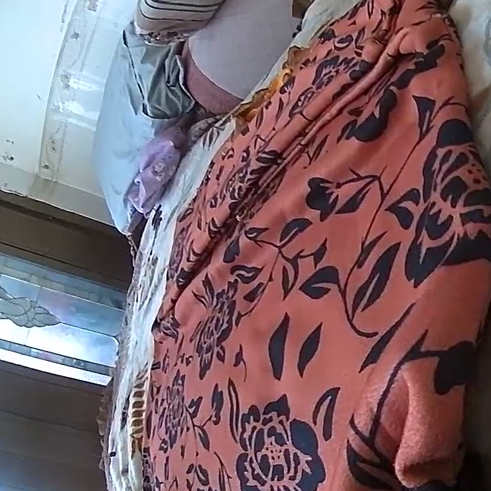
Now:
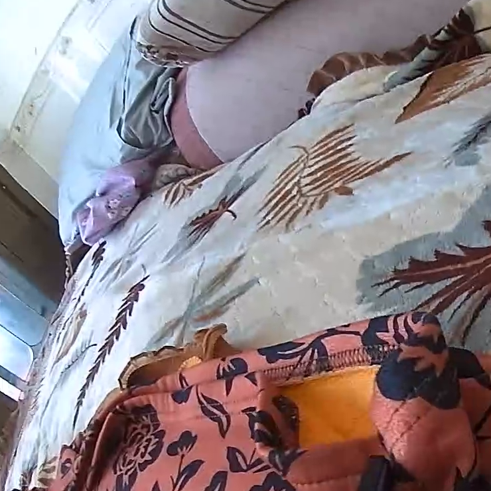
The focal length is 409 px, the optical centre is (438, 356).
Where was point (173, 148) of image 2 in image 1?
[197, 109]
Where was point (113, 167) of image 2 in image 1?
[149, 142]
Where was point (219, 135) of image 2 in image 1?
[233, 79]
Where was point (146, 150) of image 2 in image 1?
[174, 119]
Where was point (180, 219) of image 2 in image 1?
[220, 146]
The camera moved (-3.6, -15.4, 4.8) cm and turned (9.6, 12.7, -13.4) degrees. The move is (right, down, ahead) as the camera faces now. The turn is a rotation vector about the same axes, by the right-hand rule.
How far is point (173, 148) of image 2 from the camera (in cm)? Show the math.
In image 1: (197, 109)
Lens distortion: too large to triangulate
Depth ~ 55.6 cm
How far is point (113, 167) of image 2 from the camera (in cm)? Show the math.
In image 1: (149, 142)
Lens distortion: too large to triangulate
Depth ~ 50.2 cm
